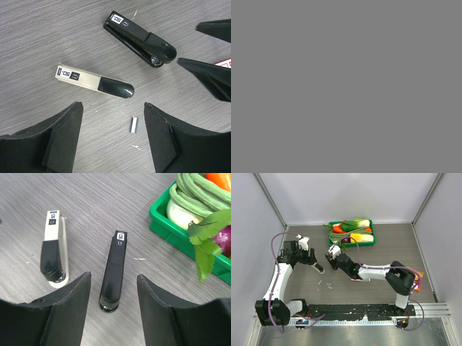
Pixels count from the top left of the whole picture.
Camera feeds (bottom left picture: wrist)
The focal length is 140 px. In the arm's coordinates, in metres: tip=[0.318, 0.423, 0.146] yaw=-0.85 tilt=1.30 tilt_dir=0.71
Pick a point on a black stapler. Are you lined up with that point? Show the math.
Black stapler: at (113, 270)
Spot straight below the gripper: (111, 287)
Offset right in the image ≈ 0.003 m
Offset up in the image ≈ 0.028 m
Image right, in the arm's axes = (cos(yaw), sin(yaw)) = (cos(-0.85), sin(-0.85)) = (0.660, -0.751)
Image up, in the arm's axes = (-sin(yaw), cos(yaw)) = (0.751, 0.660)
Move = offset right × image right + offset up × image up = 0.003 × (0.660, -0.751) + 0.028 × (0.751, 0.660) = (0.023, 0.016) m
New position = tip + move = (0.318, 0.423) + (0.023, 0.016) = (0.341, 0.439) m
Distance to move = √(0.023² + 0.016²) = 0.028 m
Lined up (within 0.02 m)? 0.028 ≥ 0.02, so no
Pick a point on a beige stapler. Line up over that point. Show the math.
Beige stapler: at (53, 247)
Spot straight below the gripper: (111, 287)
Offset right in the image ≈ -0.095 m
Offset up in the image ≈ 0.065 m
Image right, in the arm's axes = (cos(yaw), sin(yaw)) = (cos(-0.85), sin(-0.85)) = (0.660, -0.751)
Image up, in the arm's axes = (-sin(yaw), cos(yaw)) = (0.751, 0.660)
Move = offset right × image right + offset up × image up = -0.095 × (0.660, -0.751) + 0.065 × (0.751, 0.660) = (-0.014, 0.114) m
New position = tip + move = (0.318, 0.423) + (-0.014, 0.114) = (0.304, 0.537) m
Distance to move = √((-0.014)² + 0.114²) = 0.115 m
Already lined up (within 0.02 m)? 0.115 ≥ 0.02, so no
